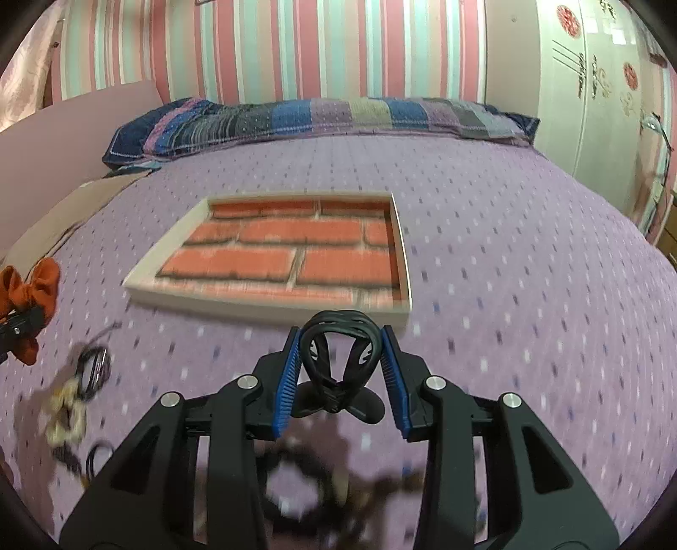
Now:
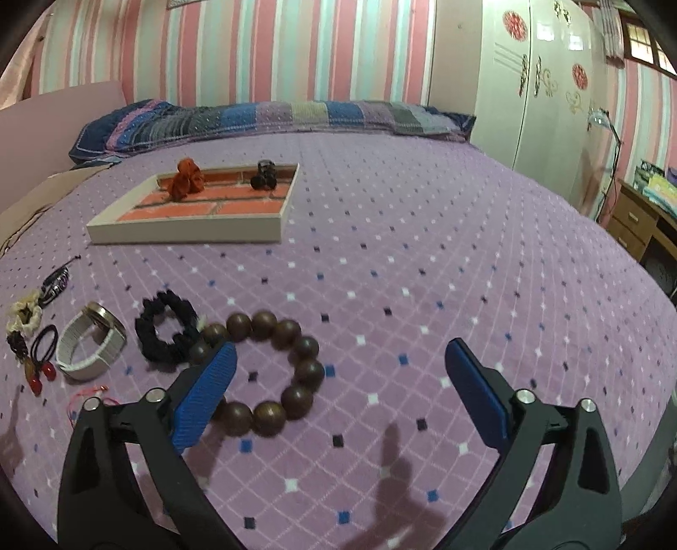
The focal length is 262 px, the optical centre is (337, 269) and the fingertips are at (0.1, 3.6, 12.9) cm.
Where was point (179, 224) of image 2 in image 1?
[261, 309]
